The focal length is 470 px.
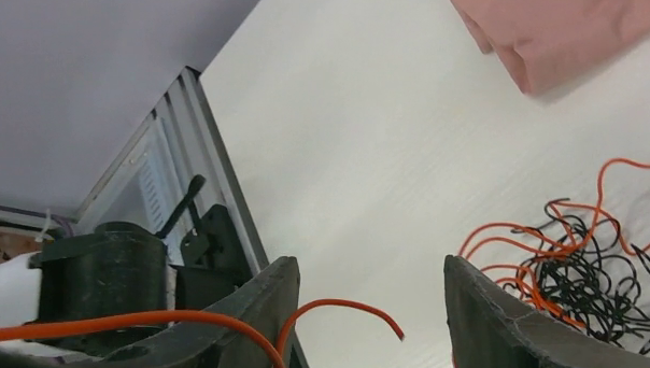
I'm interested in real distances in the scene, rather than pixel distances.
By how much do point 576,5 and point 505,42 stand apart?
44 mm

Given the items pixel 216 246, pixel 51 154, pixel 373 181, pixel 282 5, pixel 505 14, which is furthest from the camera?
pixel 51 154

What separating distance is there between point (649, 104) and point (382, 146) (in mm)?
179

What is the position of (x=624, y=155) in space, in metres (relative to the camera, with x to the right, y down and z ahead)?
(0.166, -0.016, 0.242)

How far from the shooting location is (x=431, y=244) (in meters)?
0.308

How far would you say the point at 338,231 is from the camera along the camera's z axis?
366 mm

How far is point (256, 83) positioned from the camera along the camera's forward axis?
19.25 inches

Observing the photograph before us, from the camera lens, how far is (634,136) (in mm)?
241

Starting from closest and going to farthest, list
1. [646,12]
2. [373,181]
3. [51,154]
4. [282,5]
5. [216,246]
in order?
1. [646,12]
2. [373,181]
3. [216,246]
4. [282,5]
5. [51,154]

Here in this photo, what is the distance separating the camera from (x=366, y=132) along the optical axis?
37.3 cm

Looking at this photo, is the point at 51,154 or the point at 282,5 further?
the point at 51,154

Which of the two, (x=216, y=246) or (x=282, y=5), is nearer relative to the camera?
(x=216, y=246)

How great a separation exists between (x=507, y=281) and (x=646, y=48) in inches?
6.08

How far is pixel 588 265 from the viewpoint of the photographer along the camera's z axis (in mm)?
237

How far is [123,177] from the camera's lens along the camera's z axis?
62.9 cm

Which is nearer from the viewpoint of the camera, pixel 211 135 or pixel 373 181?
pixel 373 181

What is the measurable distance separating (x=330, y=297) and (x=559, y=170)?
0.614 ft

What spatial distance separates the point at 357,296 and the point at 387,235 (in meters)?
0.050

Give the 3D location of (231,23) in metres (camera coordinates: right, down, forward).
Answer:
(-0.109, -0.191, 0.581)

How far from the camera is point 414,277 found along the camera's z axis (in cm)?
31.0

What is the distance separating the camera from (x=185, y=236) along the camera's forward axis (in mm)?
485

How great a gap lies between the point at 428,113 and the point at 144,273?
0.746 ft

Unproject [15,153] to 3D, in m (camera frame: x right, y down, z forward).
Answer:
(-0.371, -0.036, 0.604)
